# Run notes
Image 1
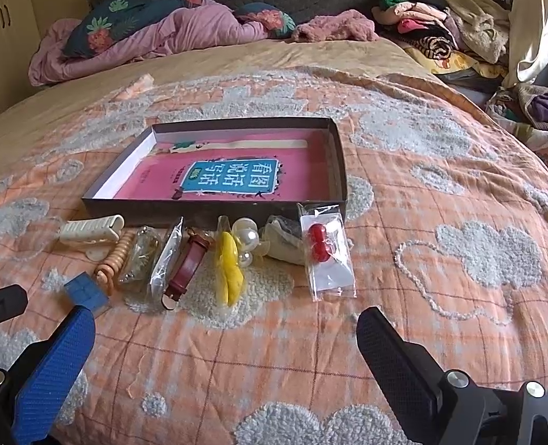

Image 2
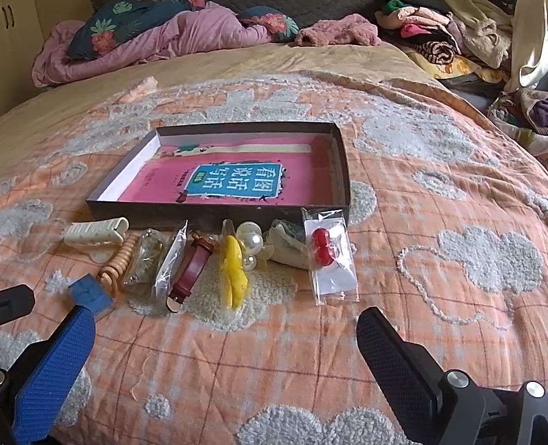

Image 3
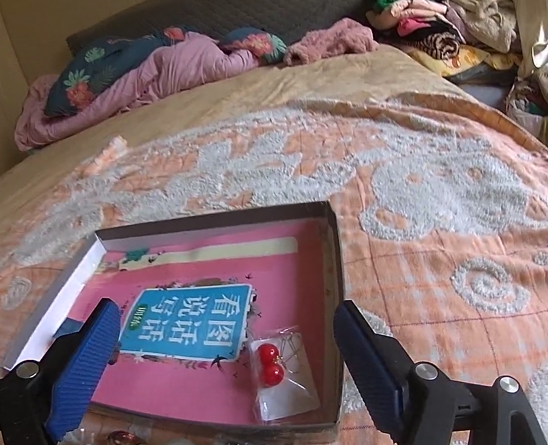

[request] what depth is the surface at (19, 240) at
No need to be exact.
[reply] ~500 mm
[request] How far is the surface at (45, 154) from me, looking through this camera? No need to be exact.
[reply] ~1166 mm
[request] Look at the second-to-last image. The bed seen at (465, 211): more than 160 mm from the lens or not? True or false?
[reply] True
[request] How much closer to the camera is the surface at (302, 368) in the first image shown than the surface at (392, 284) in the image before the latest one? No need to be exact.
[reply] 54 mm
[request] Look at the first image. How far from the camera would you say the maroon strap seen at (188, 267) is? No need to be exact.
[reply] ~278 mm
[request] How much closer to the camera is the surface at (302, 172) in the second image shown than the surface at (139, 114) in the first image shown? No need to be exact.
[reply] 227 mm
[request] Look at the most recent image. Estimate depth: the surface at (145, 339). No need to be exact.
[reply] ~262 mm
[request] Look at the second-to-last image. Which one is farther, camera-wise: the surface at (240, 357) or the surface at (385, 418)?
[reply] The surface at (240, 357)
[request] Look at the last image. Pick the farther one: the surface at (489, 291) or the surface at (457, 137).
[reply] The surface at (457, 137)
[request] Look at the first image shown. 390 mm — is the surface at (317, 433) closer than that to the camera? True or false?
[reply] True
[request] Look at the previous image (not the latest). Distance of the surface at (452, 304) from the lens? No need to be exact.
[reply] ~257 mm
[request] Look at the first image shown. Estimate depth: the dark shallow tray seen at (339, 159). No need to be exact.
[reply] ~394 mm
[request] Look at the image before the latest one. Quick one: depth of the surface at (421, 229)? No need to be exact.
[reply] ~331 mm
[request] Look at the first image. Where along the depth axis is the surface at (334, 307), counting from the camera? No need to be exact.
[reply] ~265 mm
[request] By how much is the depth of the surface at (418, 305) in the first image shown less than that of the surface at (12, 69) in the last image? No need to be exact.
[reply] 1620 mm
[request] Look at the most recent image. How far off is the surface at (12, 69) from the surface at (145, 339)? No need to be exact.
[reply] ~3037 mm
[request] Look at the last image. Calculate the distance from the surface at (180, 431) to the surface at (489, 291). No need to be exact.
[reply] ~269 mm
